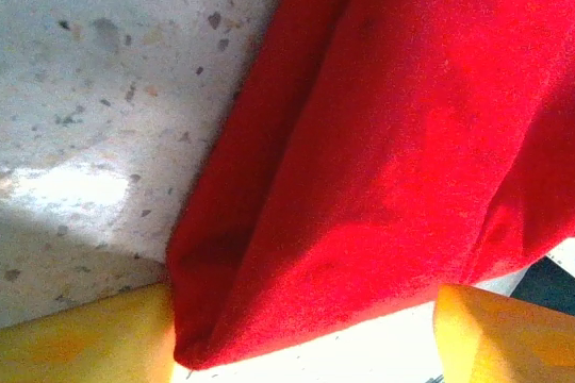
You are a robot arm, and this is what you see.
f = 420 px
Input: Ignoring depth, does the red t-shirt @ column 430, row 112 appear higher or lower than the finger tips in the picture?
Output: higher
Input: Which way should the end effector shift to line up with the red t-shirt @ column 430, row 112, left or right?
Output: right
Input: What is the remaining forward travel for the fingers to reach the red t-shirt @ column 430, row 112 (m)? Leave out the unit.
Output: 0.033
